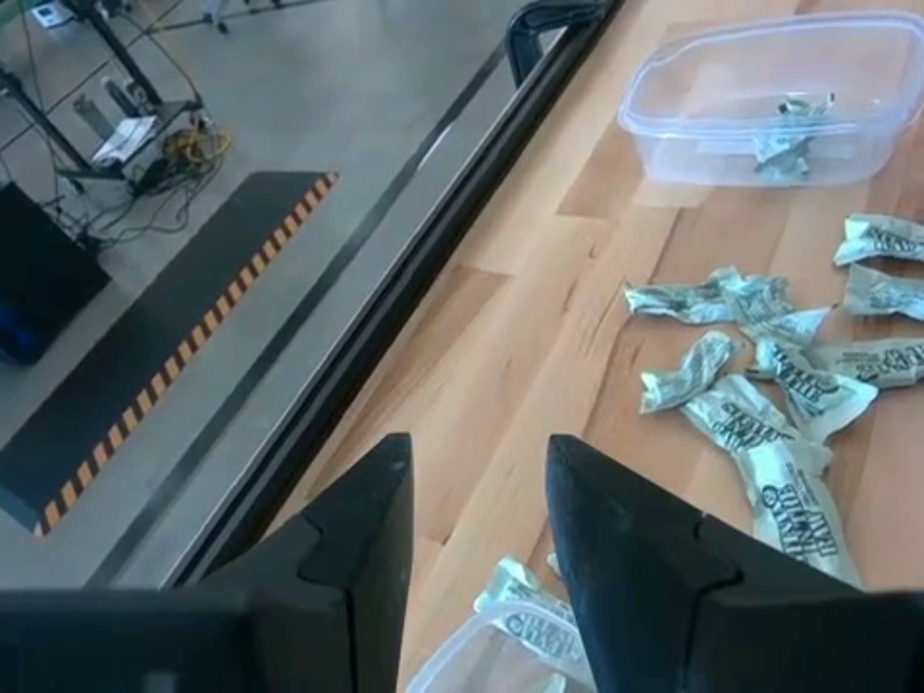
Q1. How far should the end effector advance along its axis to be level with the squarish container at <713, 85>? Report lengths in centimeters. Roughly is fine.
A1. About 34 centimeters.

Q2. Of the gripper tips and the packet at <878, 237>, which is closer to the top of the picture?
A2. The packet at <878, 237> is nearer the top of the picture than the gripper tips.

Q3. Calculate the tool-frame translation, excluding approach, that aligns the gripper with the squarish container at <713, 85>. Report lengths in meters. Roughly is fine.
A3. It's 0.18 meters to the right and 0.08 meters up in the gripper's frame.

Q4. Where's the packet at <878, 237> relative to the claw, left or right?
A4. Right for the packet at <878, 237>.

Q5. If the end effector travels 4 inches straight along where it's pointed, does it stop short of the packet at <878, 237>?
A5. yes

